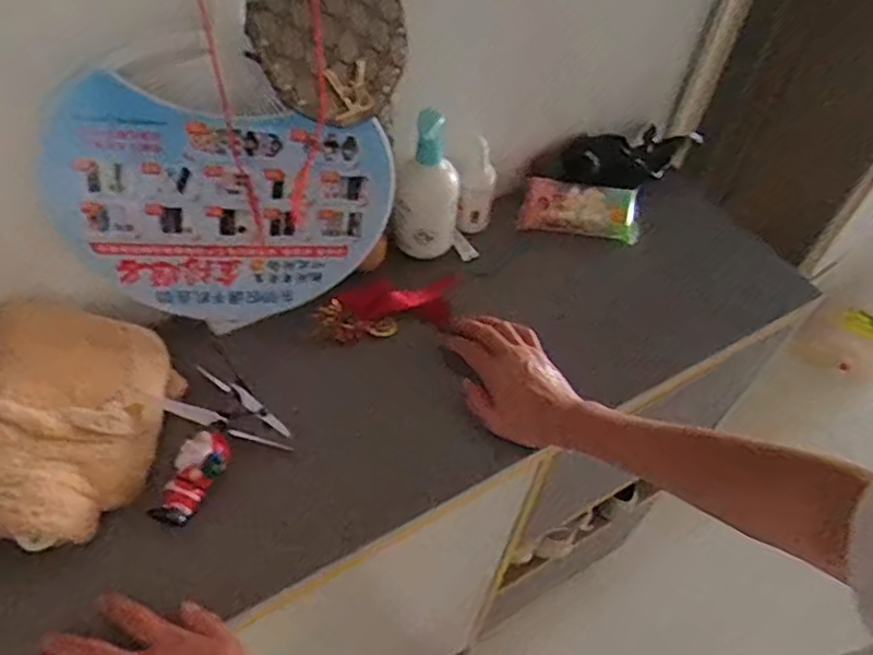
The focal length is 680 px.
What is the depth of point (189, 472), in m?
0.547
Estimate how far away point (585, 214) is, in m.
0.772
